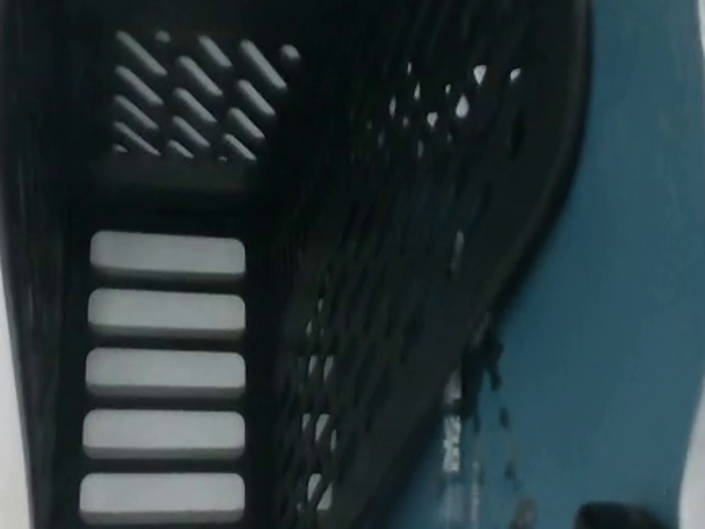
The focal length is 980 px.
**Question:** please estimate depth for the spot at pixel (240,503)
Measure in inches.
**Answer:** Somewhere near 15.6 in.

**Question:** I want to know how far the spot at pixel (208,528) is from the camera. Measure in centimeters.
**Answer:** Depth: 38.9 cm.

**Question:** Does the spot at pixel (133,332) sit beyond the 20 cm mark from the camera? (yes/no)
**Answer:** Yes.

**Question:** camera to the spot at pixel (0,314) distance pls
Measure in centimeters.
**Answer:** Depth: 41.3 cm.

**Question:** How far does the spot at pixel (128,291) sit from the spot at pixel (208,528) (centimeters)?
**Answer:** About 10.2 cm, straight-line.

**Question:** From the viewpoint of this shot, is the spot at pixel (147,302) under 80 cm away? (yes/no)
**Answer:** Yes.

